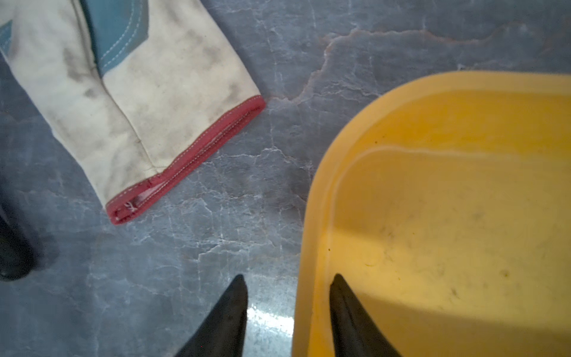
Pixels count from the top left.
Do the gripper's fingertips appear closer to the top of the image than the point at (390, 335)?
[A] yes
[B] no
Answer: [A]
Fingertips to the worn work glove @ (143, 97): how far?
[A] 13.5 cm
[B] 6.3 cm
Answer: [A]
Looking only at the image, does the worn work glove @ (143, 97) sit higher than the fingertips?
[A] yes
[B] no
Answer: [A]
